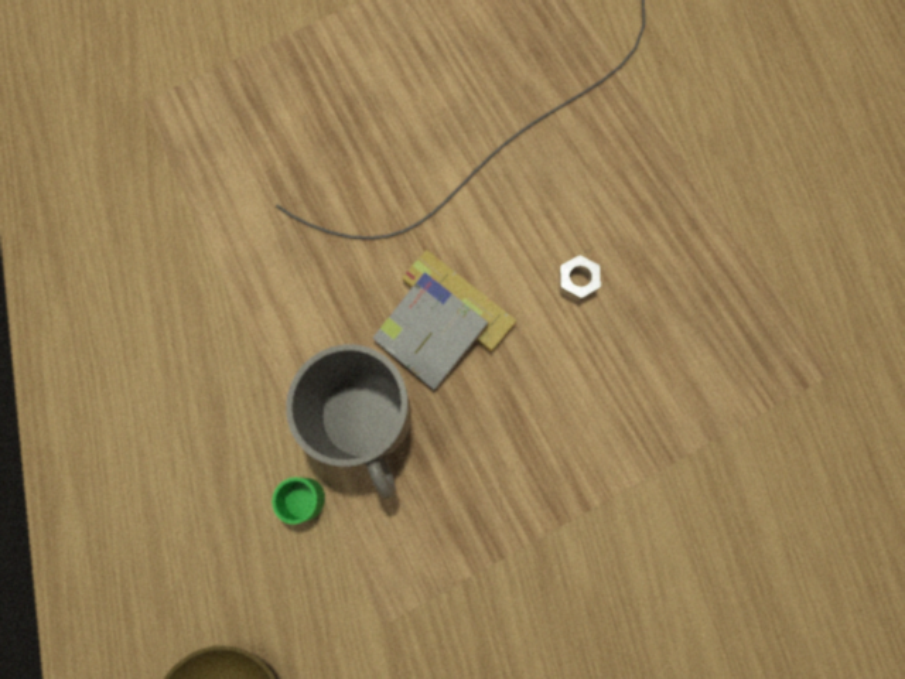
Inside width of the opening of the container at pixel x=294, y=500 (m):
0.030 m
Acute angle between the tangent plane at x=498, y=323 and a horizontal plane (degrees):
0 degrees
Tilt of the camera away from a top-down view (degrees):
13 degrees
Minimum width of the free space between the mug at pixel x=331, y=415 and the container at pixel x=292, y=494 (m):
0.026 m
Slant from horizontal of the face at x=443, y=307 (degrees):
12 degrees
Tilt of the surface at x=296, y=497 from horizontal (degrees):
1 degree
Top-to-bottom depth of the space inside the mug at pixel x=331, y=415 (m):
0.074 m
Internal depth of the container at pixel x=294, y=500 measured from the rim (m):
0.026 m
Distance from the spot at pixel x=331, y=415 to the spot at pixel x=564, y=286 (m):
0.225 m
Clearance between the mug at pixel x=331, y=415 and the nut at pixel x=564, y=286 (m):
0.158 m
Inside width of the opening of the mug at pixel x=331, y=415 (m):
0.079 m
